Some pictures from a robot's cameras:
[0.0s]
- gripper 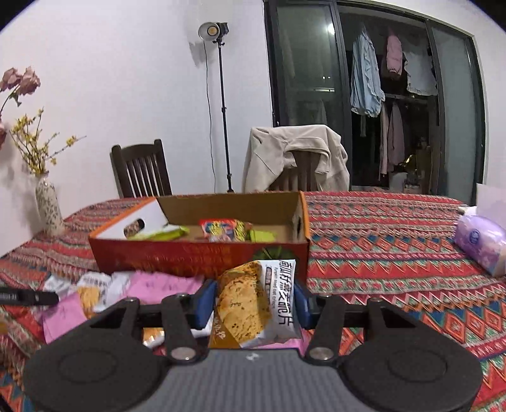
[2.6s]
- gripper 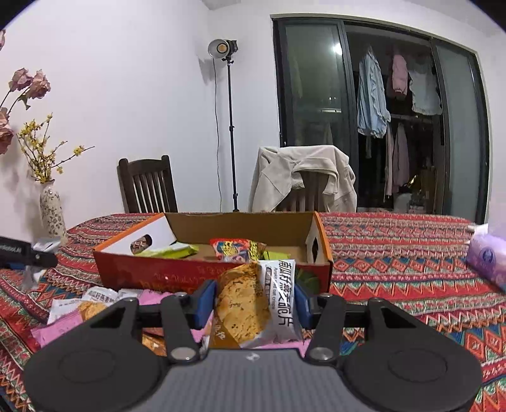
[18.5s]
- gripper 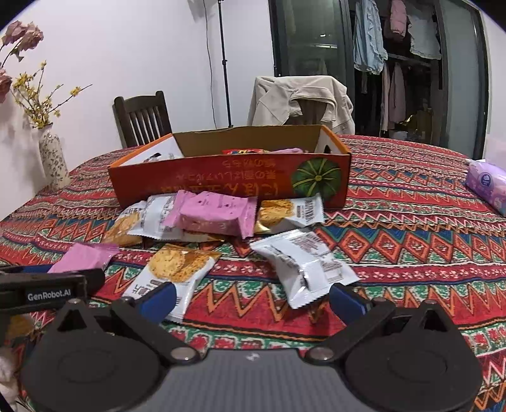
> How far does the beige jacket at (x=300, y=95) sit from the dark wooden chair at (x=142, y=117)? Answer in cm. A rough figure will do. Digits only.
81
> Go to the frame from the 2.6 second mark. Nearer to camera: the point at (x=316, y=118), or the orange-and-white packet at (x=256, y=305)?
orange-and-white packet at (x=256, y=305)
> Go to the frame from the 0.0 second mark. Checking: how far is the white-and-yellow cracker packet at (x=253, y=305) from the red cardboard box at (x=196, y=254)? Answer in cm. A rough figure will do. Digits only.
17
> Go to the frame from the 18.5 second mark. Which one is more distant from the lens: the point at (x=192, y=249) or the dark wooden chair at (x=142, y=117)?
dark wooden chair at (x=142, y=117)
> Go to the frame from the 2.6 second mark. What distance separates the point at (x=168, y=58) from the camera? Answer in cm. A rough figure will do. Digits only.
114
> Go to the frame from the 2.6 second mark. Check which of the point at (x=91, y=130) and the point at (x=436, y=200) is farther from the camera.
point at (x=436, y=200)
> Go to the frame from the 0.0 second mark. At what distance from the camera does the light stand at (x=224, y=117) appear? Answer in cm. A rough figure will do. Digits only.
175
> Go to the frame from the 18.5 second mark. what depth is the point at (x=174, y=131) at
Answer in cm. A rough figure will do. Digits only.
132
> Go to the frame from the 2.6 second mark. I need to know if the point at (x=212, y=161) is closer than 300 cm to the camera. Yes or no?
Yes
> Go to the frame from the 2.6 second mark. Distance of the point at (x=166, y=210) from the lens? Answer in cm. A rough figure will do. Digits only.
126
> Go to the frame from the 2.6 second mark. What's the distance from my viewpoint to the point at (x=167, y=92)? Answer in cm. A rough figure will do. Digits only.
121
